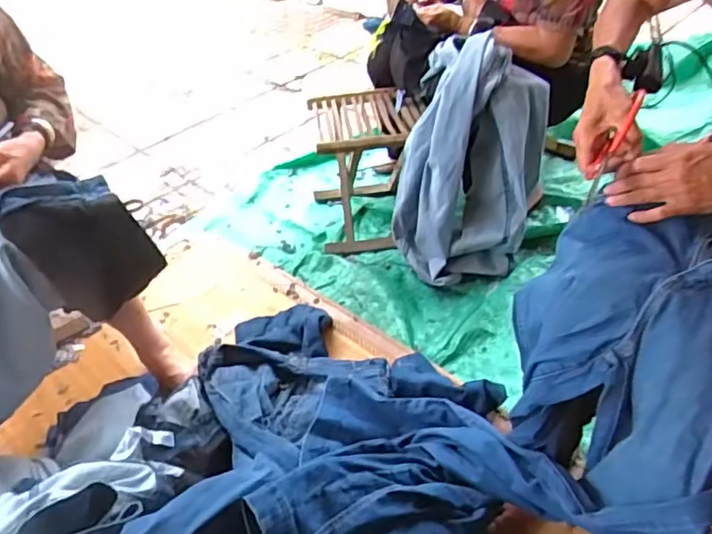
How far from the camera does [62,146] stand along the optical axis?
1055 mm

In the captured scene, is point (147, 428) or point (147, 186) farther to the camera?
point (147, 186)

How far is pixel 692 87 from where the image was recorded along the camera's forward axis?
4.692ft

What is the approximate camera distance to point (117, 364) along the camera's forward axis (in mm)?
1179

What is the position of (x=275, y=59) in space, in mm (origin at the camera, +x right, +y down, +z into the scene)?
(-291, -752, 2138)

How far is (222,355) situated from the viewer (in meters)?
1.07

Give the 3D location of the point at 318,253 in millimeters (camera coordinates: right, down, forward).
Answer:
(-85, -30, 1357)

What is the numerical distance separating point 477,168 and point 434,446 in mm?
575

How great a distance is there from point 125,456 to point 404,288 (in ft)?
2.07

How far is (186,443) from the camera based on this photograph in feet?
3.22

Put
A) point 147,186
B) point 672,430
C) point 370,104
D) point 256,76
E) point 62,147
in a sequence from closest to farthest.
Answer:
point 672,430, point 62,147, point 370,104, point 147,186, point 256,76

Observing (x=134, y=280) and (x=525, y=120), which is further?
(x=525, y=120)

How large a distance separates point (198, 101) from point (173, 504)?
5.278 feet

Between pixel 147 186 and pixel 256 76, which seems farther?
pixel 256 76

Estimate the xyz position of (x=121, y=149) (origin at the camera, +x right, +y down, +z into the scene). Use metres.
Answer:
(-0.709, -0.355, 1.788)

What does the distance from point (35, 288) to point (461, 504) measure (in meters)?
0.70

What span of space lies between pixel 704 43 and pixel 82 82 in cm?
200.7

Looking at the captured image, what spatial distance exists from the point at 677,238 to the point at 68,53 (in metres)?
2.46

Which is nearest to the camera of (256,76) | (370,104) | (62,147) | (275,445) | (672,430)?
(672,430)

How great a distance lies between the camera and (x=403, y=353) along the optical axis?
3.709 feet

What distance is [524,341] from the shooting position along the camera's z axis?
0.77 metres

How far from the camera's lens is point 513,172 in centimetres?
114.3

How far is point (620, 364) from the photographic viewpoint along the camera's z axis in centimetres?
63.5
